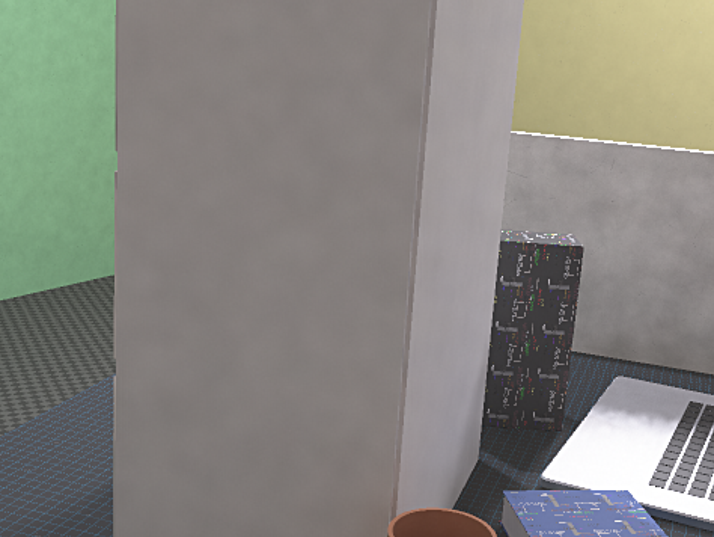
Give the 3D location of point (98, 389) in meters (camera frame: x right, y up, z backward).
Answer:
(-0.296, -0.139, -1.187)

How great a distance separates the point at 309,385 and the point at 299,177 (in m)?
0.148

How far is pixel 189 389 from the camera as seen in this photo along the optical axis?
76.0 centimetres

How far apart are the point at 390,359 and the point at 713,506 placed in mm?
440

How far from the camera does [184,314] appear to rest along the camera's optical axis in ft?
2.453

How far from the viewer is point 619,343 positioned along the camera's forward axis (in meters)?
1.426

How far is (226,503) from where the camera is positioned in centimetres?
77.2

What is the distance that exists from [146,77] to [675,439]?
711mm

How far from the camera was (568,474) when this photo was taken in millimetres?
1015

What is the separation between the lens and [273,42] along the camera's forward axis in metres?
0.682

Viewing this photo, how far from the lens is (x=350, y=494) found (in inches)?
29.01

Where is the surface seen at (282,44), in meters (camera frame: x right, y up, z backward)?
(-0.049, 0.147, -0.680)

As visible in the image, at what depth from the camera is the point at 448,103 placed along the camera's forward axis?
28.11 inches

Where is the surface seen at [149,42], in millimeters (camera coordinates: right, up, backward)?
(-142, 155, -710)

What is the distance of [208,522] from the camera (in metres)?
0.781
